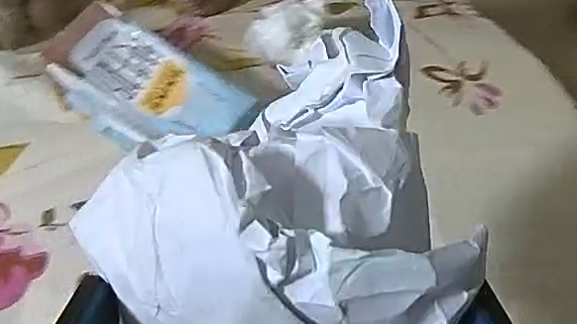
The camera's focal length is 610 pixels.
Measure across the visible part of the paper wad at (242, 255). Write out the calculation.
True size ~ 5.9 cm
Endpoints: (125, 313), (420, 167)
Size in pixels = sqrt((420 - 125)**2 + (313 - 167)**2) = 329 px
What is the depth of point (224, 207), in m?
0.096
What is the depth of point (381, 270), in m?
0.086
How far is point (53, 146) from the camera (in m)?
0.322
